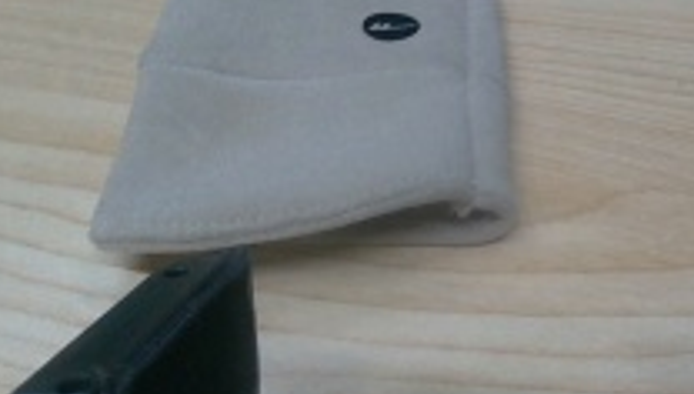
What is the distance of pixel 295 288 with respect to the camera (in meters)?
0.150

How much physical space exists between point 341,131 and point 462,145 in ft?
0.091

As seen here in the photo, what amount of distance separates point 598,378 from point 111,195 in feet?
0.345

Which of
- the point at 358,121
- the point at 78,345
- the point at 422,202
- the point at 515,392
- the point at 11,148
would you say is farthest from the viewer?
the point at 11,148

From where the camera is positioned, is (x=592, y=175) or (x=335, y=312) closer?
(x=335, y=312)

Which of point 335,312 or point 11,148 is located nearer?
point 335,312

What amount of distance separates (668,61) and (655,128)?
0.031m

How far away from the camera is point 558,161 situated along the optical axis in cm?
16.9

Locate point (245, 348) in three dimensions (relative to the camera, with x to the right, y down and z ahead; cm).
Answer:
(-1.2, 1.9, 9.3)

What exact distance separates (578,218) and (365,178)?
0.048 meters

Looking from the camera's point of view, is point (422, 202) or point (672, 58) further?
point (672, 58)

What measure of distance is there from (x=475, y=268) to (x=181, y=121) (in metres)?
0.075

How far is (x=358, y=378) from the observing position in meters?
0.133

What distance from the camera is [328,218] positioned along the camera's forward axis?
0.149 m

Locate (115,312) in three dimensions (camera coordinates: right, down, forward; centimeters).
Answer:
(-2.4, 1.2, 8.1)

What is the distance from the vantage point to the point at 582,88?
0.621ft

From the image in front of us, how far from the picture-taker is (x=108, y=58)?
0.217m

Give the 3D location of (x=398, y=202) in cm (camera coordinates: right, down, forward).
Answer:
(1.1, 0.1, 14.8)

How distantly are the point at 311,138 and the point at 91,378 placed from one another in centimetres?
10.7

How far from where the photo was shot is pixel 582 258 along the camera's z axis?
0.483 feet

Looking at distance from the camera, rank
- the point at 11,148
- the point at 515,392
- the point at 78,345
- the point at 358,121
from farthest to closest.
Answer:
the point at 11,148 → the point at 358,121 → the point at 515,392 → the point at 78,345

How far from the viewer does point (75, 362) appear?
0.070 metres

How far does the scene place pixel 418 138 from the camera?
164 millimetres
